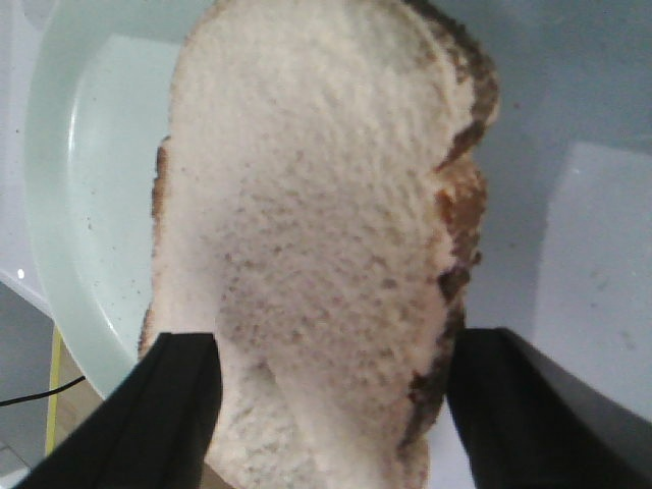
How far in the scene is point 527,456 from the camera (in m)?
0.08

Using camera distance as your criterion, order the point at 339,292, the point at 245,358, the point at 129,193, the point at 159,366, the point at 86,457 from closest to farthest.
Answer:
the point at 86,457 < the point at 159,366 < the point at 339,292 < the point at 245,358 < the point at 129,193

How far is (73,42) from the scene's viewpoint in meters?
0.21

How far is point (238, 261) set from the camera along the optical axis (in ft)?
0.46

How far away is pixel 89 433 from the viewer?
0.266 ft

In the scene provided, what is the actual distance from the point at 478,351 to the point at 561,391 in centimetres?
2.0

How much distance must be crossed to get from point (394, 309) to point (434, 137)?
0.126ft

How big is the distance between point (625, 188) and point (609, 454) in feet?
0.25

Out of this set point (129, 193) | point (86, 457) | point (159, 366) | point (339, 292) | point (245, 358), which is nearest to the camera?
point (86, 457)

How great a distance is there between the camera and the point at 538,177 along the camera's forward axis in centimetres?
13.3

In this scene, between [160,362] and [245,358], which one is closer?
[160,362]

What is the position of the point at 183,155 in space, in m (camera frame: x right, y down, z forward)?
(-0.041, -0.023, 0.150)

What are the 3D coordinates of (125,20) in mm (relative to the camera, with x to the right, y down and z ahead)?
(-80, -86, 205)

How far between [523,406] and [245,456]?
3.40 inches

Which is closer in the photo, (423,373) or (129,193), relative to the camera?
(423,373)

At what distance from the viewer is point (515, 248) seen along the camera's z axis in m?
0.14

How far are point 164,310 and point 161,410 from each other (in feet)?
0.26

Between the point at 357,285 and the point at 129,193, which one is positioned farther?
the point at 129,193

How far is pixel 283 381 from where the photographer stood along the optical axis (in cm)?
13.3

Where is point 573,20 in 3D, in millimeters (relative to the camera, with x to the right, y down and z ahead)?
(62, -52, 125)

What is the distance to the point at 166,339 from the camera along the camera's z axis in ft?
0.36

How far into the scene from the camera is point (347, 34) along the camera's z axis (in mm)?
112

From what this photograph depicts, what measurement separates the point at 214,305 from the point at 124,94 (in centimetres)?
11.8
